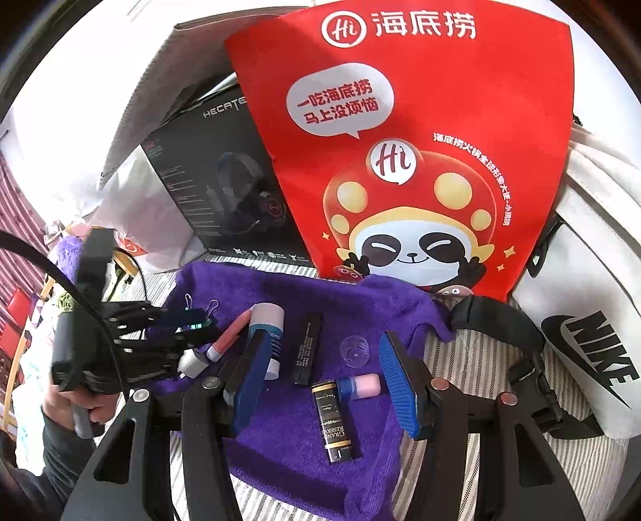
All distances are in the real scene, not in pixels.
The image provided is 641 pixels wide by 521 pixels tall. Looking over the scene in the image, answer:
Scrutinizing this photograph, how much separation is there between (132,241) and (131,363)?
0.827 ft

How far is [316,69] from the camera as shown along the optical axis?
0.117 meters

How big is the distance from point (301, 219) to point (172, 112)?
184 millimetres

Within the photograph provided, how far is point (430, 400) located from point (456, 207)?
0.142m

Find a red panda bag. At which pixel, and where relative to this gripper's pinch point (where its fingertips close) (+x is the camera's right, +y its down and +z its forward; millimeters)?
(401, 152), offset (50, -118, 19)

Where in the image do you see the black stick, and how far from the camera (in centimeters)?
(307, 346), 23.8 centimeters

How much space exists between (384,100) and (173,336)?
0.248 metres

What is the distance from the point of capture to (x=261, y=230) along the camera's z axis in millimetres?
296

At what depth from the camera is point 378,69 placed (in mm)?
108

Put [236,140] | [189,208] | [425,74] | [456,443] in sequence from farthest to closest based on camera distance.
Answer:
[189,208] > [236,140] > [425,74] > [456,443]

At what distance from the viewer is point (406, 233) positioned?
7.68 inches

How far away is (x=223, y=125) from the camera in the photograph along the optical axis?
0.611 feet

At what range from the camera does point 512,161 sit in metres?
0.115

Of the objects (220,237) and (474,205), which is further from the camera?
(220,237)

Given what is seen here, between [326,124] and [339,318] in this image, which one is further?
[339,318]

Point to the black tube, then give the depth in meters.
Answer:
[332, 421], 0.186 meters

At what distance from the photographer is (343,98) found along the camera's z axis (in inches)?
5.15

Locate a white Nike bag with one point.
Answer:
[589,352]

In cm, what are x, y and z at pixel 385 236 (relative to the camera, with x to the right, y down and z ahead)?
(5.1, -3.1, 20.5)

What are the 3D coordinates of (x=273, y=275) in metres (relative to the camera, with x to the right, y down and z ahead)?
(-0.061, 0.004, 0.280)

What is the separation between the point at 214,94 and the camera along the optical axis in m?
0.162
